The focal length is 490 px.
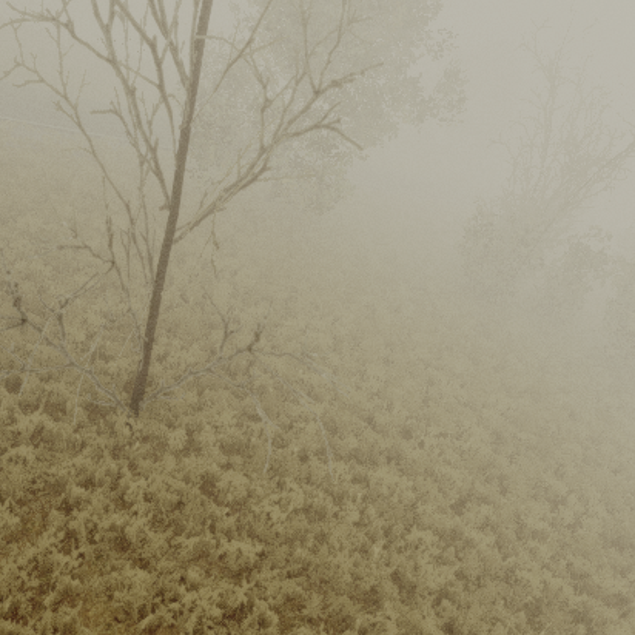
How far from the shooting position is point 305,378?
11728 millimetres

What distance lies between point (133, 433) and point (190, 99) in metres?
5.92

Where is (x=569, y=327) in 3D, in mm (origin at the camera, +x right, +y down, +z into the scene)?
(11012, 392, 21522)

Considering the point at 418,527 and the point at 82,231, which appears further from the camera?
the point at 82,231

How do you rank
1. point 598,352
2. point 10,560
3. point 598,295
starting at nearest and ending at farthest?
point 10,560 < point 598,352 < point 598,295

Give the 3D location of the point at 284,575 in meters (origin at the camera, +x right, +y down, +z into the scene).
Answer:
(-0.49, 3.80, 7.55)

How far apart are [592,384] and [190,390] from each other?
14604 millimetres

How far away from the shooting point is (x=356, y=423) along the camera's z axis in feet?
35.8

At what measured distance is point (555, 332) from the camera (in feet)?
68.8

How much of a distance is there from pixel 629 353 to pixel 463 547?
13946mm

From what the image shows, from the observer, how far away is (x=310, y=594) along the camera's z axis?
7.76 metres

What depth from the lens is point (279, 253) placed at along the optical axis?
17836mm

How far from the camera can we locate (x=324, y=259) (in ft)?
61.6

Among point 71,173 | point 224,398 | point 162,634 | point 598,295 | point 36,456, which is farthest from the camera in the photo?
point 598,295

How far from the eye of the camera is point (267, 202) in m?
21.8

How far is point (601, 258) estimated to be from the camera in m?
20.2

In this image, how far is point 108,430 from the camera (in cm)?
884

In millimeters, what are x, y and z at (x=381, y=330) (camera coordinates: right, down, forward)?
(1974, 369, 15203)

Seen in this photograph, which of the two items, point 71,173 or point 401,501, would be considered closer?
point 401,501

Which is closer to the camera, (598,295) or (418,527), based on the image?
(418,527)

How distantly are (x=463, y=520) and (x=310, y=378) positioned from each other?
4.56 meters
